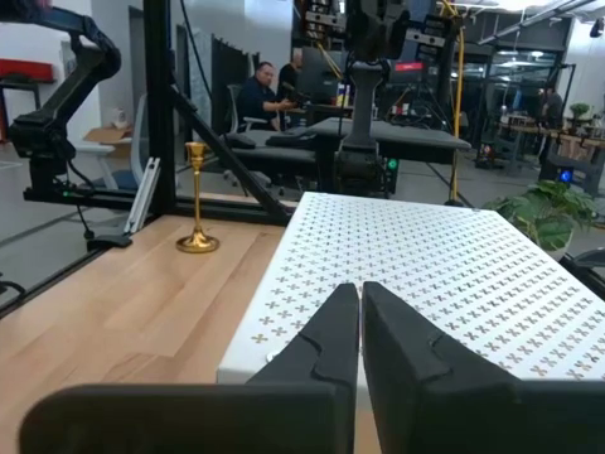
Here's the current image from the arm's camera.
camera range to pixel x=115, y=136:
4743 millimeters
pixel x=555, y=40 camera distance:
4254 millimeters
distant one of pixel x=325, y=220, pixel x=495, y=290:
pixel x=325, y=220
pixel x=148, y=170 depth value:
758 millimeters
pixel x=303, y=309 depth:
223 millimeters
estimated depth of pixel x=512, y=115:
4342 millimeters
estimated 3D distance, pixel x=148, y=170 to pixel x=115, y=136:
4485 millimeters
